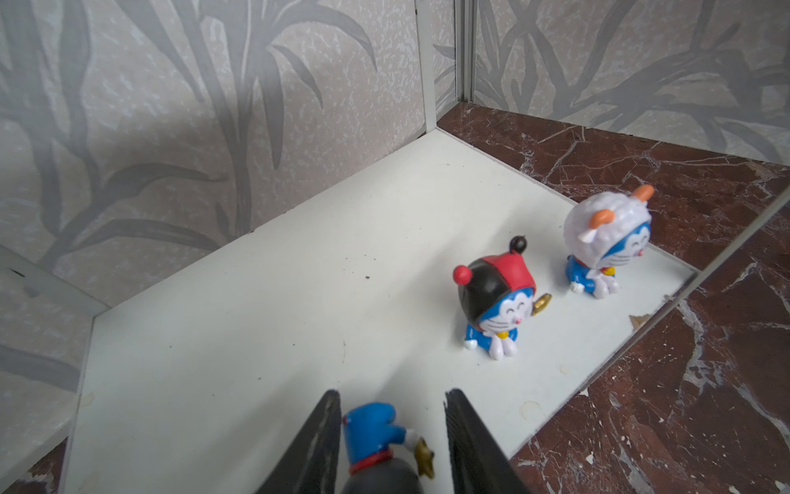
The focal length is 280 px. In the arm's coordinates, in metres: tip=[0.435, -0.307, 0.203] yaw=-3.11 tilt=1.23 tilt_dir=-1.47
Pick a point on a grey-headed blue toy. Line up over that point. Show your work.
Grey-headed blue toy: at (371, 432)
Going straight down, the gripper lands at: (394, 411)
Offset right in the image ≈ -0.007 m
Offset up in the image ≈ -0.007 m
Image right, in the arm's axes = (cos(yaw), sin(yaw)) = (cos(-3.11), sin(-3.11)) = (-1.000, -0.032)
Image up, in the arm's axes = (-sin(yaw), cos(yaw)) = (0.032, -1.000)
Move = offset right · image right + offset up · image up = -0.007 · (-1.000, -0.032) + (-0.007) · (0.032, -1.000) = (0.007, 0.007) m
Goal = tip + move = (0.435, -0.307) + (0.007, 0.007) = (0.442, -0.300) m
Distance to move = √(0.007² + 0.007²) = 0.010 m
Lined up already (within 0.02 m)? 0.010 < 0.02, so yes
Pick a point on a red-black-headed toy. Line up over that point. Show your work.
Red-black-headed toy: at (495, 299)
Going straight down, the gripper lands at: (394, 411)
Offset right in the image ≈ 0.041 m
Offset up in the image ≈ 0.027 m
Image right, in the arm's axes = (cos(yaw), sin(yaw)) = (cos(-3.11), sin(-3.11)) = (-1.000, -0.032)
Image up, in the arm's axes = (-sin(yaw), cos(yaw)) = (0.032, -1.000)
Move = offset right · image right + offset up · image up = 0.041 · (-1.000, -0.032) + 0.027 · (0.032, -1.000) = (-0.040, -0.028) m
Goal = tip + move = (0.435, -0.307) + (-0.040, -0.028) = (0.395, -0.335) m
Distance to move = √((-0.040)² + (-0.028)²) = 0.049 m
Lined up already (within 0.02 m)? 0.049 ≥ 0.02, so no
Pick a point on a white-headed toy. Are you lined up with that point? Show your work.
White-headed toy: at (602, 244)
Going straight down, the gripper lands at: (394, 411)
Offset right in the image ≈ 0.088 m
Offset up in the image ≈ 0.047 m
Image right, in the arm's axes = (cos(yaw), sin(yaw)) = (cos(-3.11), sin(-3.11)) = (-1.000, -0.032)
Image up, in the arm's axes = (-sin(yaw), cos(yaw)) = (0.032, -1.000)
Move = offset right · image right + offset up · image up = 0.088 · (-1.000, -0.032) + 0.047 · (0.032, -1.000) = (-0.086, -0.050) m
Goal = tip + move = (0.435, -0.307) + (-0.086, -0.050) = (0.349, -0.357) m
Distance to move = √((-0.086)² + (-0.050)²) = 0.099 m
Lined up (within 0.02 m)? 0.099 ≥ 0.02, so no
